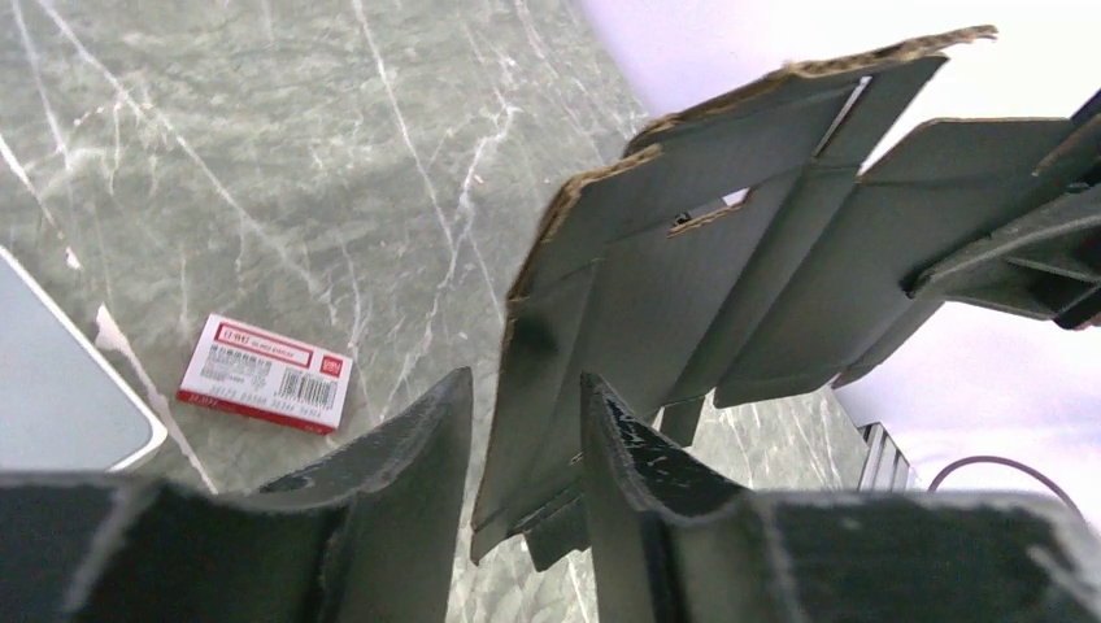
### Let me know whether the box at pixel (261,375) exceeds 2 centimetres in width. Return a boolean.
true

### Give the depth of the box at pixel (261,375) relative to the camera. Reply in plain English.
Its depth is about 25.5 centimetres.

